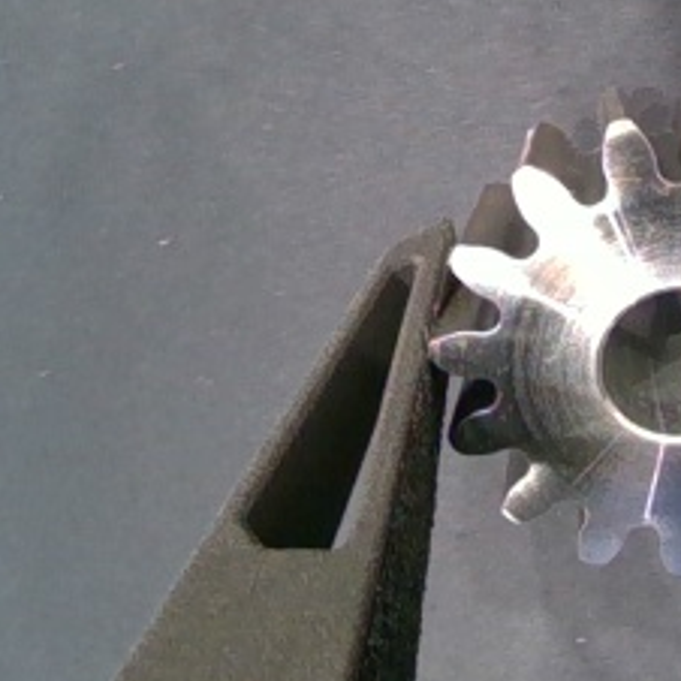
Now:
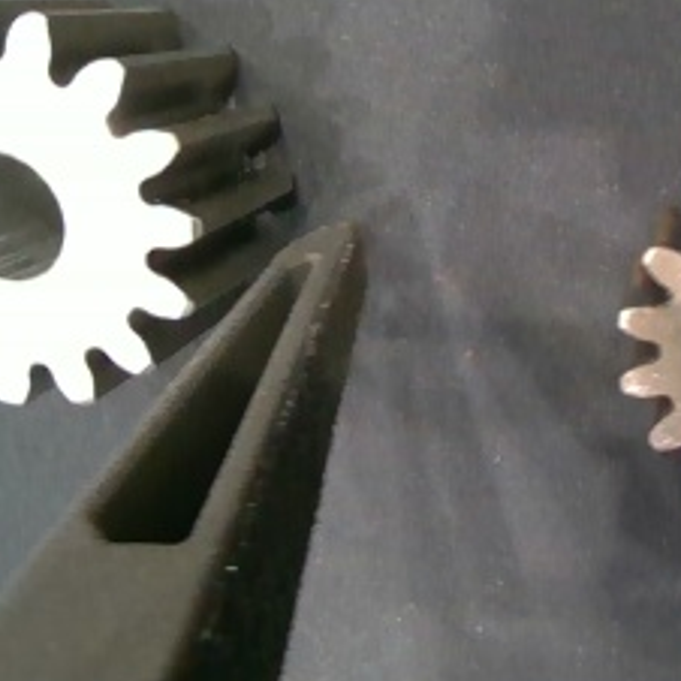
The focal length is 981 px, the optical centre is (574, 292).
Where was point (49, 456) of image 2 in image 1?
hidden
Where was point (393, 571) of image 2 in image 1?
out of view
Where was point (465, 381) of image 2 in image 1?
out of view
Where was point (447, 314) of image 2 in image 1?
out of view
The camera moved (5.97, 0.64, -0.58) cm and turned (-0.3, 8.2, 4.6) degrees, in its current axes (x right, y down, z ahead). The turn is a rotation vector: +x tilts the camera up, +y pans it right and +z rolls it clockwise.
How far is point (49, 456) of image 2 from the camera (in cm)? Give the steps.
Match in image 1: hidden, so can't triangulate
Depth by eye ~ 16.5 cm
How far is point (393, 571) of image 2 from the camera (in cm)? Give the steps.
Match in image 1: out of view, so can't triangulate
Depth by eye ~ 16.4 cm
